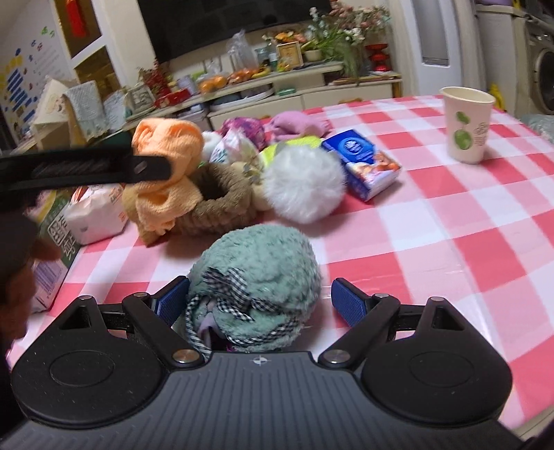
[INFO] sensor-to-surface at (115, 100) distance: 156 cm
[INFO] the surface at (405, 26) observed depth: 90 cm
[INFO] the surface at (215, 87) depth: 129 cm
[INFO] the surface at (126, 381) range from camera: 4 cm
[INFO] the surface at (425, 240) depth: 17 cm
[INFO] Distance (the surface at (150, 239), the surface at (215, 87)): 128 cm
